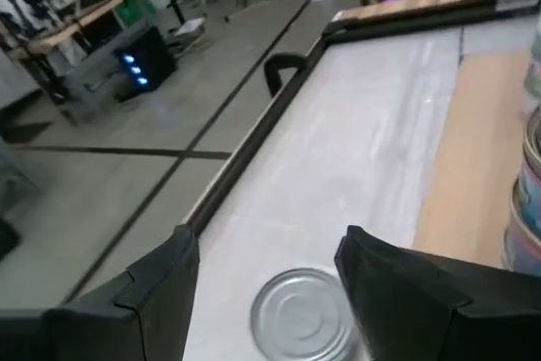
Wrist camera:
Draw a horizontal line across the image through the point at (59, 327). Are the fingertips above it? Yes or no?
yes
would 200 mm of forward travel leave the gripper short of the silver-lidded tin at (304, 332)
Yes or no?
no
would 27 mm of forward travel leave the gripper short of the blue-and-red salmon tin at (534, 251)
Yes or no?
yes
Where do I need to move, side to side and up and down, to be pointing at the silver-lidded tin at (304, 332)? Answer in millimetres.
right by 44 / down by 151
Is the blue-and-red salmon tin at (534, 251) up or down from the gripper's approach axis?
down
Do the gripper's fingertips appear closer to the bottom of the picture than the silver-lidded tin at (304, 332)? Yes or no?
no
